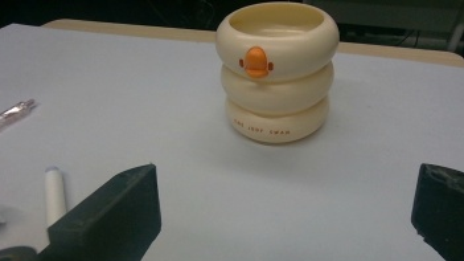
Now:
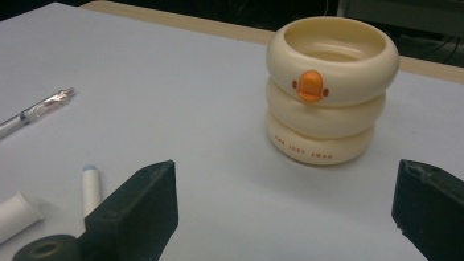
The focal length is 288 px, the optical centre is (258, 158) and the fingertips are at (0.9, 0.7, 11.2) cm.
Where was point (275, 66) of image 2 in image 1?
[224, 51]
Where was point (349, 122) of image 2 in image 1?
[301, 95]
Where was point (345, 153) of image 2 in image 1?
[303, 128]
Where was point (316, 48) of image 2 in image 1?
[265, 34]
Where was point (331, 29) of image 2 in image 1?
[275, 15]
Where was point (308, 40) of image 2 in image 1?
[256, 27]
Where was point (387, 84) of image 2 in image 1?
[331, 54]
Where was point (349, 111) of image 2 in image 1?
[299, 84]
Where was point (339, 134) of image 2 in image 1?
[293, 109]
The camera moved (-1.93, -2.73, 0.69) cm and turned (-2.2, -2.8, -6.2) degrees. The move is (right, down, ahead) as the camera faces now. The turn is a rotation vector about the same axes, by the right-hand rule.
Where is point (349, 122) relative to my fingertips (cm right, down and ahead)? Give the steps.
Match in image 1: (301, 95)
Lens distortion: small
Corrected for the turn = (301, 95) rotated by (2.2, 2.8, 6.2) degrees = (323, 89)
Parallax in y = 89 - 122 = -33 px
Pixels from centre = 89 - 158 = -69 px
Depth = (focal length × move down - pixels from centre × move ahead) / parallax = (288 × (-2.73) - (-69) × 0.69) / (-33) = (-786.24 - (-47.61)) / (-33) = -738.63 / (-33) = 22.4 cm
Right of the camera = (x - centre x) × depth / focal length = (349 - 258) × 22.4 / 288 = 7.1 cm
Down from the camera = (y - centre y) × depth / focal length = (122 - 158) × 22.4 / 288 = -2.8 cm
Offset = (right, down, depth) - fingertips = (7.1, -2.8, 22.4) - (0.9, 0.7, 11.2) = (6.2, -3.5, 11.2) cm
Between the fingers? no
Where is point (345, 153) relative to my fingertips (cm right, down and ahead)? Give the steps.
Match in image 1: (303, 128)
Lens distortion: small
Corrected for the turn = (303, 128) rotated by (2.2, 2.8, 6.2) degrees = (321, 122)
Parallax in y = 122 - 153 = -31 px
Pixels from centre = 122 - 158 = -36 px
Depth = (focal length × move down - pixels from centre × move ahead) / parallax = (288 × (-2.73) - (-36) × 0.69) / (-31) = (-786.24 - (-24.84)) / (-31) = -761.4 / (-31) = 24.6 cm
Right of the camera = (x - centre x) × depth / focal length = (345 - 258) × 24.6 / 288 = 7.4 cm
Down from the camera = (y - centre y) × depth / focal length = (153 - 158) × 24.6 / 288 = -0.4 cm
Offset = (right, down, depth) - fingertips = (7.4, -0.4, 24.6) - (0.9, 0.7, 11.2) = (6.5, -1.1, 13.4) cm
Between the fingers? no
